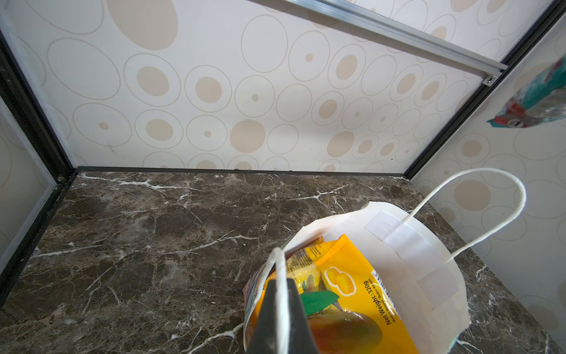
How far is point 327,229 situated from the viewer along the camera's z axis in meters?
0.237

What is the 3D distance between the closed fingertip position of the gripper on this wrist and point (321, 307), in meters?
0.145

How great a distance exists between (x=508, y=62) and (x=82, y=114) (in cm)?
119.2

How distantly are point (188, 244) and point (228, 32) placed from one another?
0.417 m

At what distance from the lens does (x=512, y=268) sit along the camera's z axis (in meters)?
0.608

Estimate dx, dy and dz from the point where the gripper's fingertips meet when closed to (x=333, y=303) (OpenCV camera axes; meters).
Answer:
(0.057, 0.075, 0.116)

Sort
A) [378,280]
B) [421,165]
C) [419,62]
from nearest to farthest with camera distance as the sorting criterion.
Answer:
[378,280], [419,62], [421,165]

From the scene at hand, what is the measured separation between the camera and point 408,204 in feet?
2.396

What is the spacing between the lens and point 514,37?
588 millimetres

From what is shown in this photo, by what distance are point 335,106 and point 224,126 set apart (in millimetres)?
328

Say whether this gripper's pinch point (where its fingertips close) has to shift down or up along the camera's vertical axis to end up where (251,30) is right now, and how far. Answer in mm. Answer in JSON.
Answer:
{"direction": "up", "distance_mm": 335}

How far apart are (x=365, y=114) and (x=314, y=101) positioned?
0.645 ft

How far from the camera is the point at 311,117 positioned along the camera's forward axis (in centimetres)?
59.5

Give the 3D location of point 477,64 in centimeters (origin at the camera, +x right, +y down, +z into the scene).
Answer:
(58.6, -31.3, 58.5)

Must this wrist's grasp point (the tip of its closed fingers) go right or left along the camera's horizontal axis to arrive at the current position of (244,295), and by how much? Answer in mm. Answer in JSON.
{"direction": "left", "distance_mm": 66}

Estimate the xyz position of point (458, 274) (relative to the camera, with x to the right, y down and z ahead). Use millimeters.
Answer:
(198, 101, 218)

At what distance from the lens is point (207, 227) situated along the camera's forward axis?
0.454 metres

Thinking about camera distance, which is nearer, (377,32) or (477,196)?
(377,32)

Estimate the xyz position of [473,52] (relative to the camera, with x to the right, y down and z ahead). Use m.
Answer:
(0.547, -0.330, 0.556)

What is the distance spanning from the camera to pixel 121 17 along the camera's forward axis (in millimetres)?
343

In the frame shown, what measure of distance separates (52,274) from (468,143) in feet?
3.880

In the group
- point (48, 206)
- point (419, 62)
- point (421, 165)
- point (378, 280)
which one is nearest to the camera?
point (378, 280)

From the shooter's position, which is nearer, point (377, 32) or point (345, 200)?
point (377, 32)

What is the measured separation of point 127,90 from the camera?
41.9 cm

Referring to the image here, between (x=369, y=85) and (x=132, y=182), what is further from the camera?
(x=369, y=85)

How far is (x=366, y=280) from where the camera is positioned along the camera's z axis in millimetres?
212

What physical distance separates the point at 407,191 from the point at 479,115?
1.130ft
